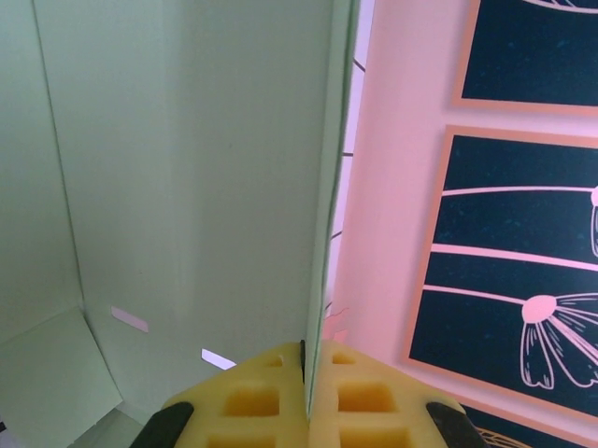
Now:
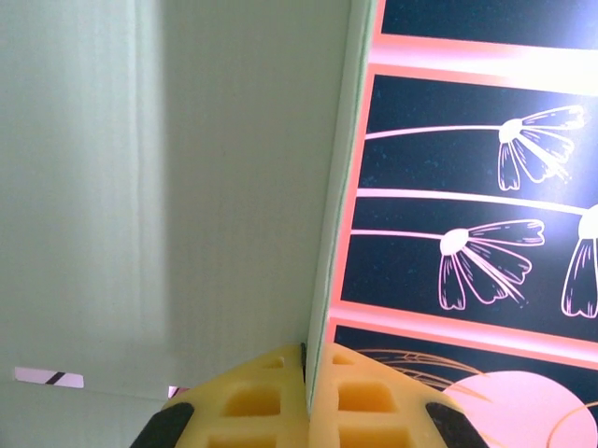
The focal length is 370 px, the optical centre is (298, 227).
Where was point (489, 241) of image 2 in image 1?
[582, 312]
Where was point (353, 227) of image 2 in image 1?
[426, 282]
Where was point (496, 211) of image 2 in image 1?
[590, 279]
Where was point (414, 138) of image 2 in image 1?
[493, 197]
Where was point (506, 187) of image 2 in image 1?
out of view
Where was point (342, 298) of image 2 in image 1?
[411, 356]
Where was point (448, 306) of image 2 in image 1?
[533, 383]
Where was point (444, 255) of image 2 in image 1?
[527, 322]
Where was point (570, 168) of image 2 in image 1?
out of view
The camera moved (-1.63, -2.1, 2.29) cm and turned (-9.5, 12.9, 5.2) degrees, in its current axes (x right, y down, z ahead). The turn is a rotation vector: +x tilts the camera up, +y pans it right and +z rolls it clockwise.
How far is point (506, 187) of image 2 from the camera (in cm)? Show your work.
Match in image 1: out of view, so can't triangulate
Estimated depth ≈ 45.0 cm
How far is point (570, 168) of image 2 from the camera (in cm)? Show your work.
Match in image 1: out of view, so can't triangulate
Estimated depth ≈ 43.1 cm
